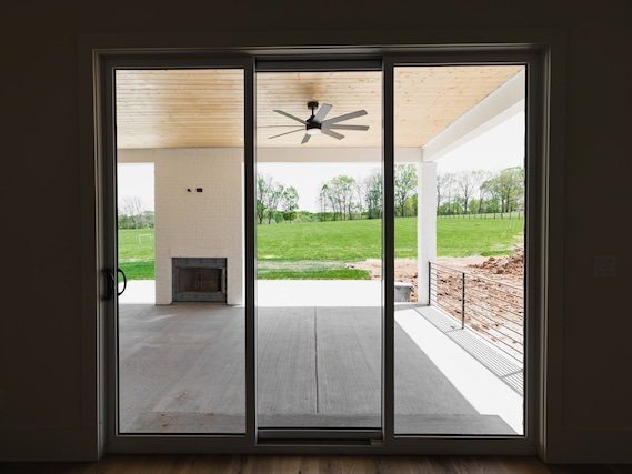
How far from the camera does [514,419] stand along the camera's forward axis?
2528mm

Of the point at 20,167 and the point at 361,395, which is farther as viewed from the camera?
the point at 361,395

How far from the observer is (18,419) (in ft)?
6.76

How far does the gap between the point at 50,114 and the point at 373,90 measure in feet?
8.57

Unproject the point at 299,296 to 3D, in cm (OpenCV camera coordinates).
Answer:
(-28, 99, 643)

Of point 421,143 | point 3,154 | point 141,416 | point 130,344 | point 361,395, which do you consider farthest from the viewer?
point 421,143

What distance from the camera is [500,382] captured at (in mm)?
3152

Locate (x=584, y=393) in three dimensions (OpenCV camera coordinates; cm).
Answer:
(139, 81, 204)

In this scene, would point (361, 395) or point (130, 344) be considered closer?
point (361, 395)

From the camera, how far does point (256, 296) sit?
2.17 meters

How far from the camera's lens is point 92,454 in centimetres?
204

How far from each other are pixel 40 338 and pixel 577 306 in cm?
281

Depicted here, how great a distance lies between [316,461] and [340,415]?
50 cm

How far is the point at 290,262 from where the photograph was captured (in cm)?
503

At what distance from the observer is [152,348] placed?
12.0ft

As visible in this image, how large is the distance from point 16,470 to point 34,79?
200 centimetres

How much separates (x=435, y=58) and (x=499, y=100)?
159cm

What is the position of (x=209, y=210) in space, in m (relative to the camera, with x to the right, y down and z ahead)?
(-1.57, -0.39, 5.73)

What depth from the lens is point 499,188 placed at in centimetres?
256

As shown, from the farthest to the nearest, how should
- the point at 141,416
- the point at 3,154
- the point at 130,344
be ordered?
the point at 130,344 → the point at 141,416 → the point at 3,154

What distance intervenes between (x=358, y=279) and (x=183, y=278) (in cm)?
312

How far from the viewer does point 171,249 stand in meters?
3.94

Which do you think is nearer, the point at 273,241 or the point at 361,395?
the point at 361,395
